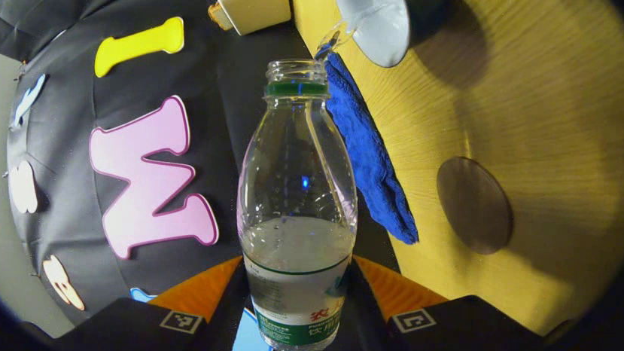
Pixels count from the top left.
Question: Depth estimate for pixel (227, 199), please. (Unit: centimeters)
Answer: 45.0 centimeters.

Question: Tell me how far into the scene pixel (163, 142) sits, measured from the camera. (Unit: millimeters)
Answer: 441 millimeters.

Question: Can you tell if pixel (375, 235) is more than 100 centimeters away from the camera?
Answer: No.

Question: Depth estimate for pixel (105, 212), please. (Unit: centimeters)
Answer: 40.6 centimeters.

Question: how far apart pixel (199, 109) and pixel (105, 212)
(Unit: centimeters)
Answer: 36.2 centimeters.

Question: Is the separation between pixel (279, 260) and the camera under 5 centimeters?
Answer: No.

